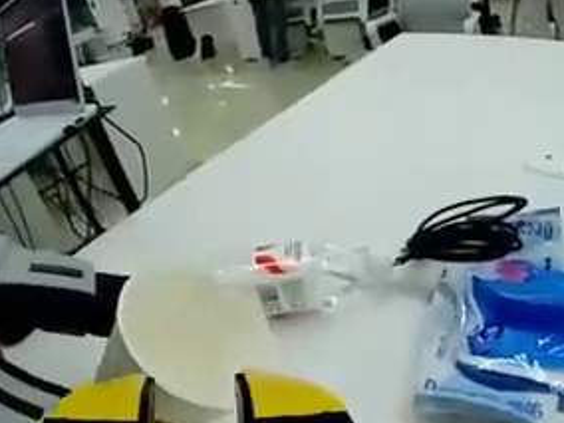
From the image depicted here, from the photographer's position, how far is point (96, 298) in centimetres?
18.1

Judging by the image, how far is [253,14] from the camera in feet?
12.413

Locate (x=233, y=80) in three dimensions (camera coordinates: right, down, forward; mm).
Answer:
(-438, -1255, 3869)

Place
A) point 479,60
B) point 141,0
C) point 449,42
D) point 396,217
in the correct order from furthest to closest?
point 141,0, point 449,42, point 479,60, point 396,217

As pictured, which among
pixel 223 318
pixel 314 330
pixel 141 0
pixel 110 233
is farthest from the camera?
pixel 141 0

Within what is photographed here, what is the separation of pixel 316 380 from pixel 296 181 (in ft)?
0.979

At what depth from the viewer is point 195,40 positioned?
4850mm

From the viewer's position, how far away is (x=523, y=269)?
27.8 centimetres

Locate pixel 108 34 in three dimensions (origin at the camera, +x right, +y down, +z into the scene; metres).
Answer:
(-2.189, -2.338, 4.798)

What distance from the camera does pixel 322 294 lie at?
0.343 metres

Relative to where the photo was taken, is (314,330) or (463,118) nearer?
(314,330)

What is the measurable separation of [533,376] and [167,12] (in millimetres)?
5398

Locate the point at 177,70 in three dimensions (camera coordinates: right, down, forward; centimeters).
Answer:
(-121.9, -171.8, 477.3)

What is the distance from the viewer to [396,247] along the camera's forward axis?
0.400 meters

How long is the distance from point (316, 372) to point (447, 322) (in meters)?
0.107

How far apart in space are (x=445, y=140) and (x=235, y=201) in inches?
11.83

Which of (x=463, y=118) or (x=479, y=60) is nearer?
(x=463, y=118)

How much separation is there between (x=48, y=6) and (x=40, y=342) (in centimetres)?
50.6

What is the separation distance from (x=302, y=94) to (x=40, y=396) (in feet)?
10.041

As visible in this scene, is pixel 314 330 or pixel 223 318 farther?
pixel 314 330

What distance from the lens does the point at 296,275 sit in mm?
325

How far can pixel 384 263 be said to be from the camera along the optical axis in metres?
0.354

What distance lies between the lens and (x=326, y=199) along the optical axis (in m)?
0.497
